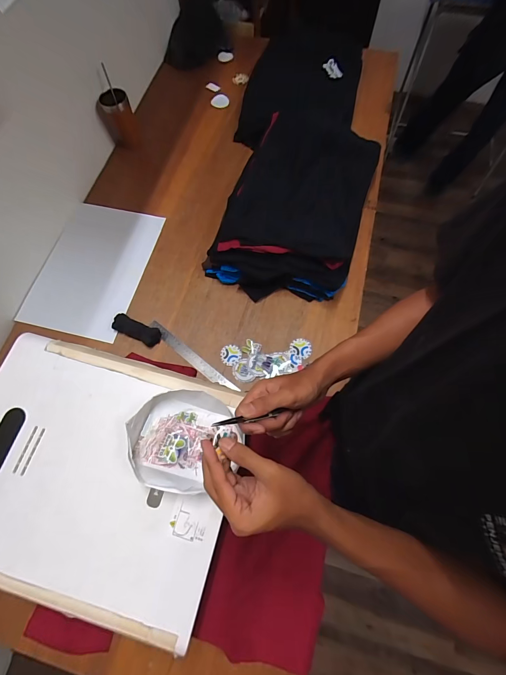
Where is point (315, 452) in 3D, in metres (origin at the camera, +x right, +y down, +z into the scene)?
(0.146, 0.268, 0.708)

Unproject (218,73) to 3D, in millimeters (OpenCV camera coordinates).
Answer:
(-133, -1009, 1165)

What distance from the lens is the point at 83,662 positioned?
1.883 feet

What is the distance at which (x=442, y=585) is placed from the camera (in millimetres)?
312

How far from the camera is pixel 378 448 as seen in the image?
0.399 m

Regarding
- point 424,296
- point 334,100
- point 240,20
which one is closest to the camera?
point 424,296

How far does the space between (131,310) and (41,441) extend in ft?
1.231

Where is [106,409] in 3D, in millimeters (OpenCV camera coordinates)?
(-280, 137, 580)

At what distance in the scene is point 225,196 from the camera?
98.9 cm

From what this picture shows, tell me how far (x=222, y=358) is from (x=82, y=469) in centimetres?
37.1

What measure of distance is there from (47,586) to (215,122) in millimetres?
1298

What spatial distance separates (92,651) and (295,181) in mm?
1171

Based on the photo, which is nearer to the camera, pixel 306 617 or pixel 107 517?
pixel 107 517

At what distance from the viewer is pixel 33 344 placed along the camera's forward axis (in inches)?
24.31

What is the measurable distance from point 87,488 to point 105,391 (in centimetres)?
17.0

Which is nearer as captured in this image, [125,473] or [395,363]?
[395,363]

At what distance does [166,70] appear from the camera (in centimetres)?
113.2

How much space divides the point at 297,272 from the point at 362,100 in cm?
76.6

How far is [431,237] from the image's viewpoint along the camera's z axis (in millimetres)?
1828

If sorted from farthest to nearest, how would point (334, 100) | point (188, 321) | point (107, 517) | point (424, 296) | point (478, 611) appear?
point (334, 100), point (188, 321), point (107, 517), point (424, 296), point (478, 611)

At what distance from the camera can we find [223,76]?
116.1 cm

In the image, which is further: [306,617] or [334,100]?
[334,100]

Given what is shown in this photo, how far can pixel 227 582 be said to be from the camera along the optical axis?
58.0cm
